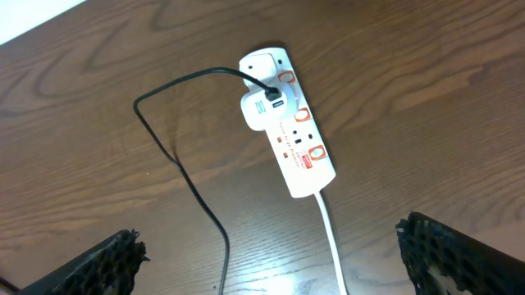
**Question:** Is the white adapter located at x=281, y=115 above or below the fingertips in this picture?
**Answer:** above

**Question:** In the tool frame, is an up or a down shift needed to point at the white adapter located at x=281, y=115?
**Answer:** down

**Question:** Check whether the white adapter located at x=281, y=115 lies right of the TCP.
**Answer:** yes

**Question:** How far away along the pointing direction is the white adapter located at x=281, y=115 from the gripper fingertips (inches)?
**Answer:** 9.3 in

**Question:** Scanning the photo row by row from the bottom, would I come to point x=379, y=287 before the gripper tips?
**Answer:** yes

